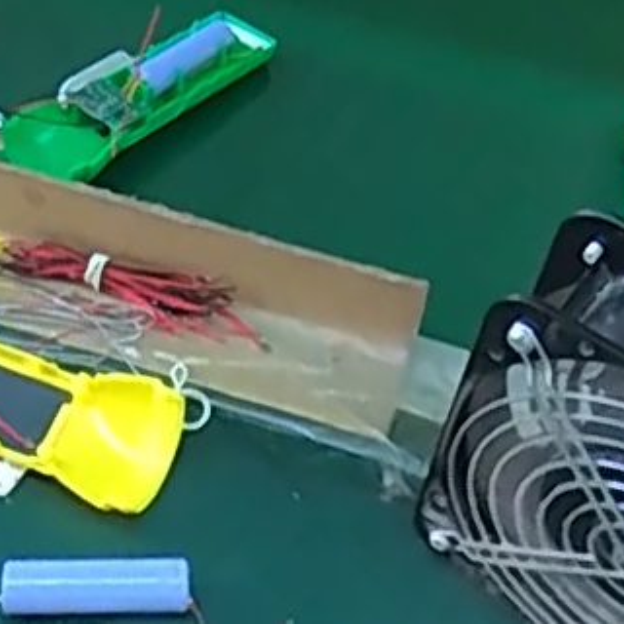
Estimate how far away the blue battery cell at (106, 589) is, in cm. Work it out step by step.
Opposite edges: (0, 588), (190, 585)
Physical size ≈ 6.8 cm
Apparent size = sqrt((190 - 0)^2 + (588 - 585)^2) = 190 px
Focal length ≈ 1150 px
Depth = focal length * physical size / apparent size = 1150 * 6.8 / 190 = 41.2 cm
